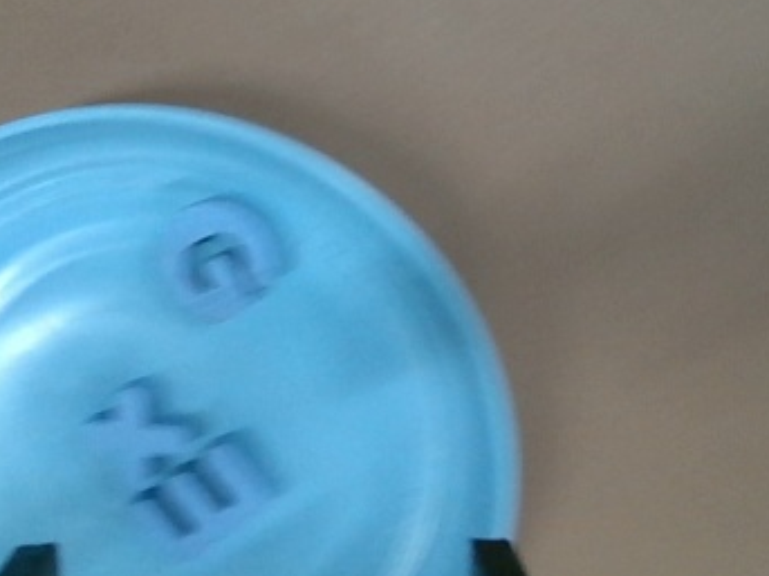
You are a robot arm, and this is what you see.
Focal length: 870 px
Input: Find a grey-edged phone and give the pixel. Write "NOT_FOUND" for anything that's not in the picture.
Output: NOT_FOUND
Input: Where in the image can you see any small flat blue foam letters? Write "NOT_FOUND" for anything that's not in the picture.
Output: (x=205, y=491)
